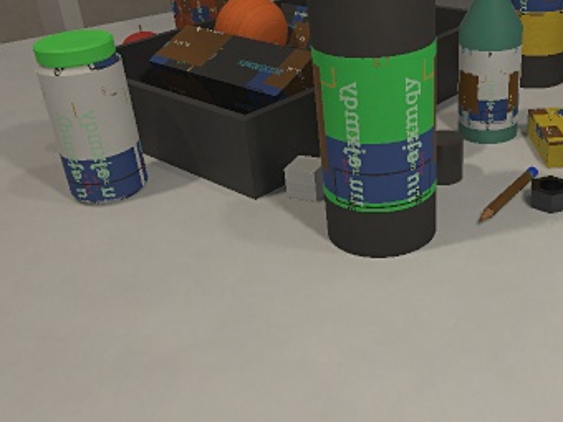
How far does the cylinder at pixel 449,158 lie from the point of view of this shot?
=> 607 mm
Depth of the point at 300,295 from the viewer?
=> 502 mm
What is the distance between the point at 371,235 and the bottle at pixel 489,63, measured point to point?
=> 236 mm
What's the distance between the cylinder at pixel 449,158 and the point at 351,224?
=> 136 mm
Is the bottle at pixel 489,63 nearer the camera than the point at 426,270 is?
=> No
